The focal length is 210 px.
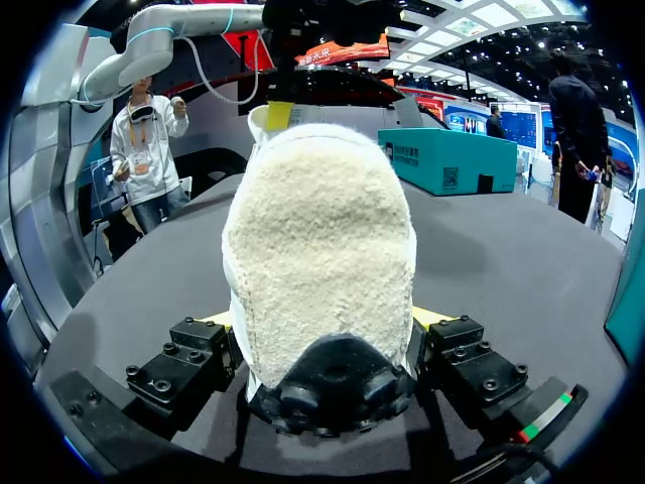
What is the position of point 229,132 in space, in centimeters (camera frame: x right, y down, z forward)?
(-120.3, -121.9, 222.1)

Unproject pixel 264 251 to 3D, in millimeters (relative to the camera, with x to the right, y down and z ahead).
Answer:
(-18, 6, 59)

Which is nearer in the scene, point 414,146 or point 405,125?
point 414,146

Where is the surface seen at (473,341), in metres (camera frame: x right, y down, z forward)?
(0.059, 0.044, 0.063)

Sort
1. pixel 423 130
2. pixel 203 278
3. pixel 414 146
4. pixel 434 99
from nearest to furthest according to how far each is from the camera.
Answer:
1. pixel 203 278
2. pixel 423 130
3. pixel 414 146
4. pixel 434 99

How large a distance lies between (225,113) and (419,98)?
424.6 centimetres

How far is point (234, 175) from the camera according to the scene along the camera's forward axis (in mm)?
878

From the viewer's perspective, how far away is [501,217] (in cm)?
28.3

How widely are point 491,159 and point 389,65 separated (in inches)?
199.87

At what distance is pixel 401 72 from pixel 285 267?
18.293 feet

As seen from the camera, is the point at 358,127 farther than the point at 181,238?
Yes

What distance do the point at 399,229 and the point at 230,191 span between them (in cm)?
63.2

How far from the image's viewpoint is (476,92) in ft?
12.141

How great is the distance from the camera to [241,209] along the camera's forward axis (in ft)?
0.193

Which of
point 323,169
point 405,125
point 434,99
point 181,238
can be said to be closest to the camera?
point 323,169

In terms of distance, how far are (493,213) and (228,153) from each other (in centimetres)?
265.6

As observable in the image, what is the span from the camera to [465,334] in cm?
6.4

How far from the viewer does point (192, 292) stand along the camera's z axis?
178 millimetres

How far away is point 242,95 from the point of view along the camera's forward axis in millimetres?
2127

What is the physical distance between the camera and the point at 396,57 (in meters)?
3.586

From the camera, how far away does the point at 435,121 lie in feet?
8.151

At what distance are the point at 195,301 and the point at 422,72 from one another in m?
5.890
